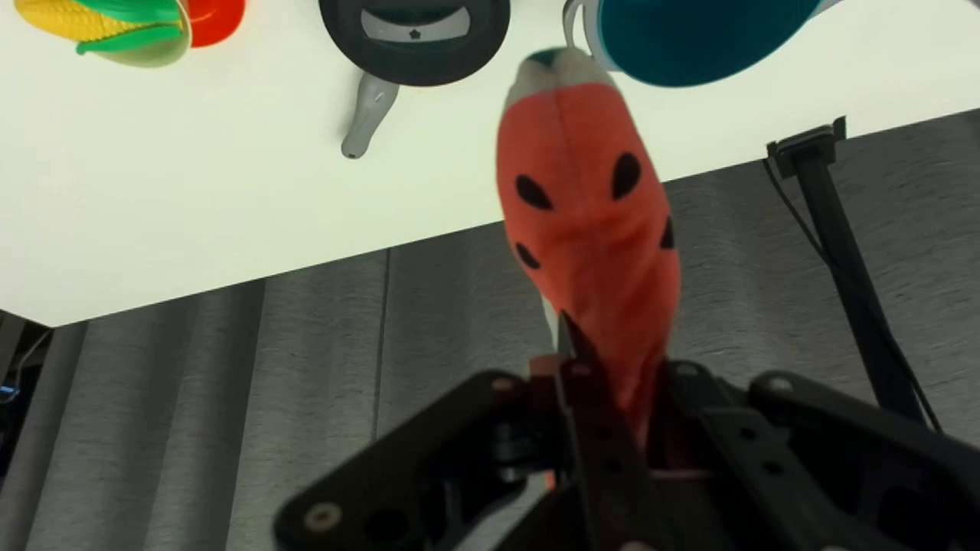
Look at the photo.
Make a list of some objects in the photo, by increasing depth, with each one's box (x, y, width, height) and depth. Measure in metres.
1. teal mug: [563, 0, 278, 87]; 0.337 m
2. black toy frying pan: [319, 0, 191, 86]; 0.358 m
3. black metal stand: [768, 118, 157, 305]; 0.525 m
4. gray curtain: [0, 112, 980, 439]; 1.022 m

